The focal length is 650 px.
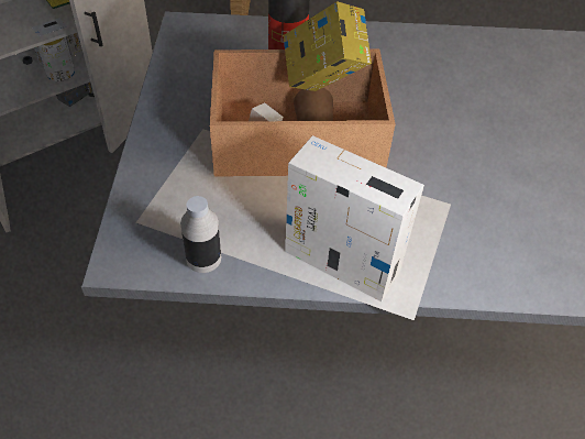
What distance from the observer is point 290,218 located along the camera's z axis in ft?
3.16

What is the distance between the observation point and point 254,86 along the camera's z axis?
1.22 m

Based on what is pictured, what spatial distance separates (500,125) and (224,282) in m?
0.62

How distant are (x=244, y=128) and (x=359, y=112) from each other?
29.0 cm

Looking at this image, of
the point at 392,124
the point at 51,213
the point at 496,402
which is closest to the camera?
the point at 392,124

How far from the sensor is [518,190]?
1134mm

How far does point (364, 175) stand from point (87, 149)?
56.62 inches

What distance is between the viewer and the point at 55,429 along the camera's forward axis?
4.932 feet

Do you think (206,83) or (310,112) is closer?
(310,112)

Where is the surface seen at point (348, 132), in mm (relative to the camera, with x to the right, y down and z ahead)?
(91, -142, 1066)

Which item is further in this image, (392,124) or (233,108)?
(233,108)

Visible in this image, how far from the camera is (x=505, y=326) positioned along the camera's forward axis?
1.72 metres

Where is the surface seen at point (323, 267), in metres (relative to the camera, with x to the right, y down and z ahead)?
(0.048, 0.074, 1.005)

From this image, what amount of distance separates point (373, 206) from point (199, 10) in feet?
6.51

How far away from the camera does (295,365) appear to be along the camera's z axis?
1625 millimetres

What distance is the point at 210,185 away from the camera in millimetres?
1121

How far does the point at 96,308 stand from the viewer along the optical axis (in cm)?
170.9
